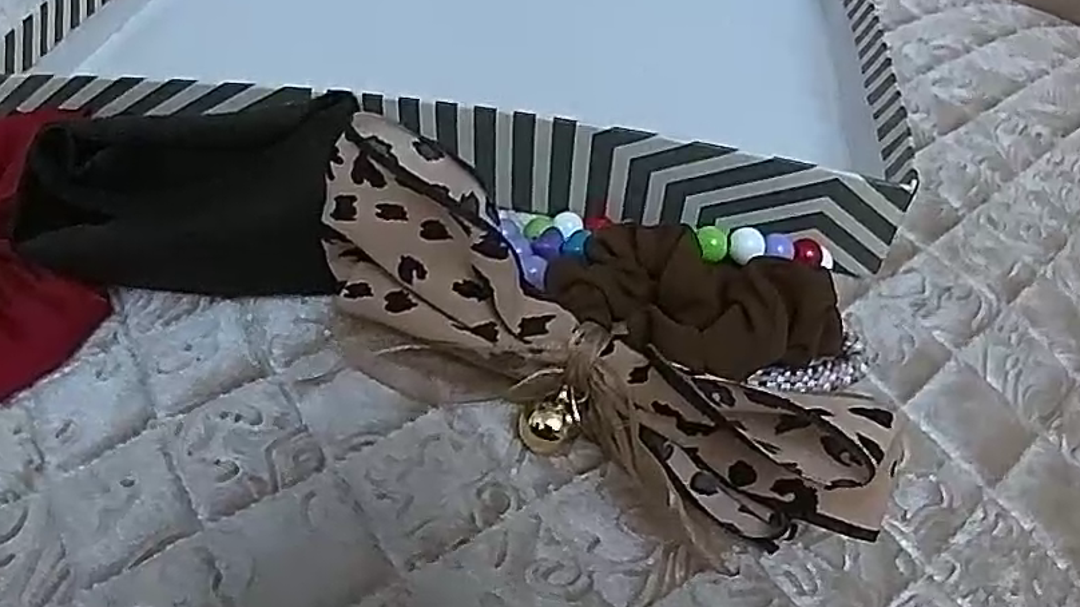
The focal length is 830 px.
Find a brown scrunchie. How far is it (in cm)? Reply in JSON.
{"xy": [706, 294], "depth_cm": 18.2}
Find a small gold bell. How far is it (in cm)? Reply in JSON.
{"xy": [547, 425], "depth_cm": 18.4}
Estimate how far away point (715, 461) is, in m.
0.165
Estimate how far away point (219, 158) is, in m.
0.181
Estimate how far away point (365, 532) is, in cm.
17.2
